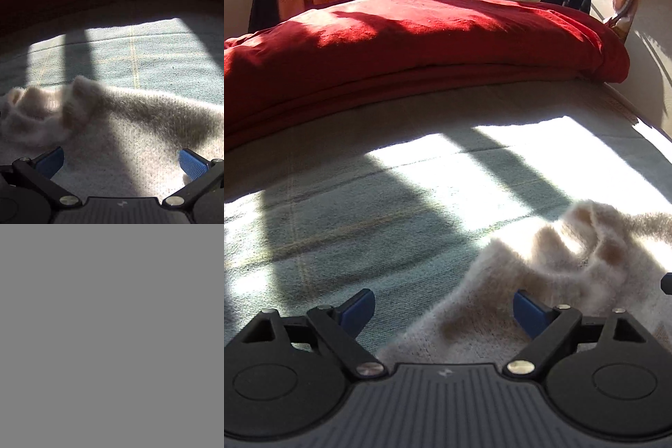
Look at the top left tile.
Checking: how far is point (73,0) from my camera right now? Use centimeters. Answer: 39.3 cm.
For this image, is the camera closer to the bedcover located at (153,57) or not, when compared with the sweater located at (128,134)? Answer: No.
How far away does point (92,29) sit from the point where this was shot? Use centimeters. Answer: 33.3 cm.
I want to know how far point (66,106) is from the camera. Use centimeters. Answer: 21.0 cm.
